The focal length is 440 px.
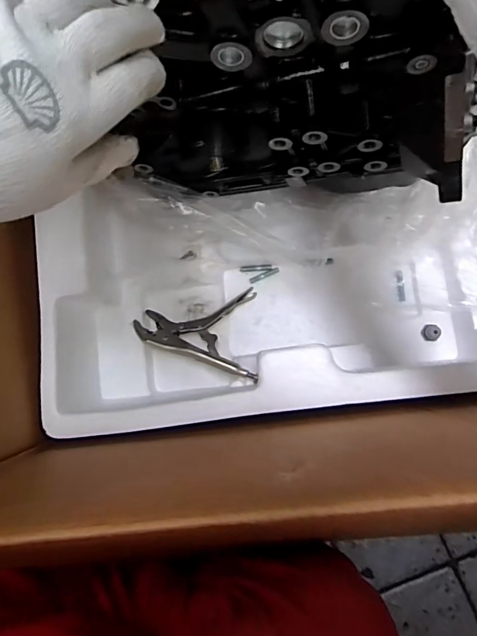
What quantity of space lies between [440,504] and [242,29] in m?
0.338

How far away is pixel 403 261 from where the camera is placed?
633mm

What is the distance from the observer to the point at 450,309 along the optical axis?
2.023 ft

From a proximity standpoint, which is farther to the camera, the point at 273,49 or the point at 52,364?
the point at 52,364

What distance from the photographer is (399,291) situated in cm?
64.0

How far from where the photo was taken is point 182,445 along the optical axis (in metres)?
0.415

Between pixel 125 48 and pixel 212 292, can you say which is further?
pixel 212 292

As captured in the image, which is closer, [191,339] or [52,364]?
[52,364]

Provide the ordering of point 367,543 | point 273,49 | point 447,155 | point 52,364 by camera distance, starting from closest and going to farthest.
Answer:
point 273,49 → point 447,155 → point 52,364 → point 367,543

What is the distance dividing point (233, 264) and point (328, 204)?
0.154 metres

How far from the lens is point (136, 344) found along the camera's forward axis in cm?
60.1

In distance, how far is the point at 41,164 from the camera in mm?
235

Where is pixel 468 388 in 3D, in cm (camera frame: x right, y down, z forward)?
(23.8, 7.3, 45.8)

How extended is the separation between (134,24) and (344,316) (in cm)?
47.5

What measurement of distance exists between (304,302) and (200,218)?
203 mm

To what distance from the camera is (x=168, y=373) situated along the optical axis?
0.625 metres

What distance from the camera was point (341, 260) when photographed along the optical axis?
63.4cm

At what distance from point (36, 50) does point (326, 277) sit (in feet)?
1.581

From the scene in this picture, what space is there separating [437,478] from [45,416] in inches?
15.46

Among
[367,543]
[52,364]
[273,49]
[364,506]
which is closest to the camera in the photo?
[364,506]

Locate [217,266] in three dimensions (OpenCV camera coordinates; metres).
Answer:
(-0.030, -0.073, 0.625)

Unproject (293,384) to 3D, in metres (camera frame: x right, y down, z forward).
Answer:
(0.056, 0.068, 0.458)

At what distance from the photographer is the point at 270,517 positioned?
22.9 centimetres
